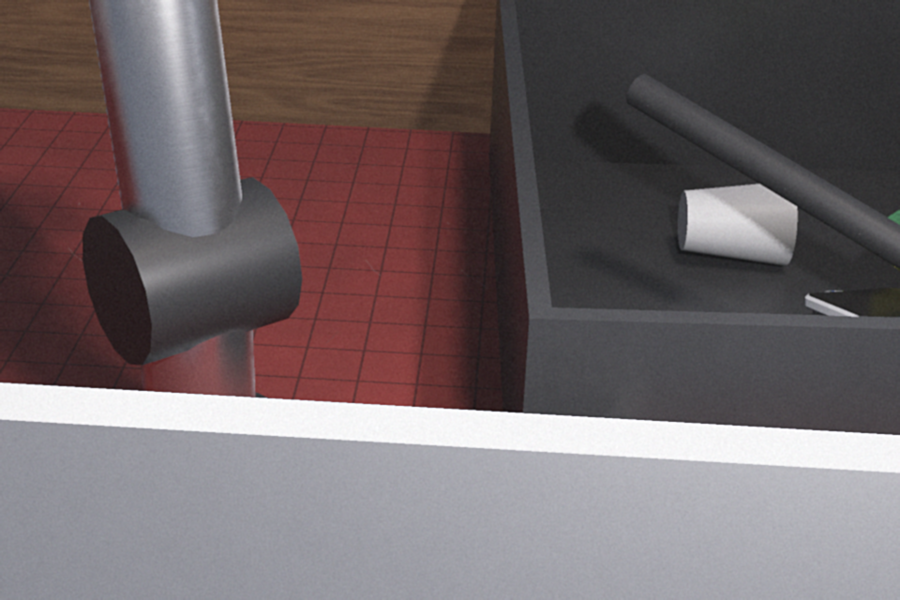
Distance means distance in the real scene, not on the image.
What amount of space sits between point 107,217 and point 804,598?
0.463m

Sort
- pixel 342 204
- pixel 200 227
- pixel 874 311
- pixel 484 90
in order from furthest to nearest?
pixel 484 90 > pixel 342 204 > pixel 874 311 > pixel 200 227

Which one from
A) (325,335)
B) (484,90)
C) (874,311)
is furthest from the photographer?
(484,90)

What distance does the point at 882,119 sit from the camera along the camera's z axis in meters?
1.326

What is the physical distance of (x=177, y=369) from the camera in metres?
0.831

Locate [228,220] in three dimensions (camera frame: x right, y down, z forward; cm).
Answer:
(-12.2, -4.4, 80.7)

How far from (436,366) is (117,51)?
36.1cm

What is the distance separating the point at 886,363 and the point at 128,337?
410 mm

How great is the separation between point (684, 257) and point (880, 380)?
425mm

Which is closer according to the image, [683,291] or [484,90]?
[683,291]

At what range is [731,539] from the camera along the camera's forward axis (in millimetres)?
465

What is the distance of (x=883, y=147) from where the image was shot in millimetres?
1340

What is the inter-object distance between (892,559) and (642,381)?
1.014 ft

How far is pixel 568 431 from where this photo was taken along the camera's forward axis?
0.462m

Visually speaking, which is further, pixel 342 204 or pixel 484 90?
pixel 484 90

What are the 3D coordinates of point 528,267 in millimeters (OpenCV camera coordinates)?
(43, -18, 800)

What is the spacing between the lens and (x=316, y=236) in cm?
120.3

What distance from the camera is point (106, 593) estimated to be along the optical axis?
49.1cm

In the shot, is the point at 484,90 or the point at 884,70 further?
the point at 484,90

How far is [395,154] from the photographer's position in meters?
1.356

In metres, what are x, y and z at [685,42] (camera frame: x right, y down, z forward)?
(0.208, -0.227, 1.291)

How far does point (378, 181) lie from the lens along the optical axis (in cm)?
130.2

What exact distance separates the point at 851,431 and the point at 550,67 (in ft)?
1.973
